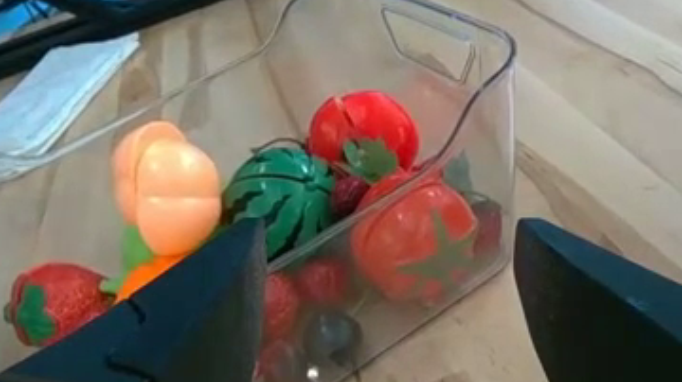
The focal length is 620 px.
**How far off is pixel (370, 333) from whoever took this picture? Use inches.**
10.4 inches

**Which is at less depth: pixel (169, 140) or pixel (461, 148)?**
pixel (461, 148)

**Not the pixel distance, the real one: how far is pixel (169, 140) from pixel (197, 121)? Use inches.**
6.4 inches

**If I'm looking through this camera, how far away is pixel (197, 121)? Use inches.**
19.1 inches

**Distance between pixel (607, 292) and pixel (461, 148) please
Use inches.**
6.3 inches

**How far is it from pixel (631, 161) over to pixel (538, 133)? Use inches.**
2.2 inches

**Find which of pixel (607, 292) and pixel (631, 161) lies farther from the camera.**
pixel (631, 161)

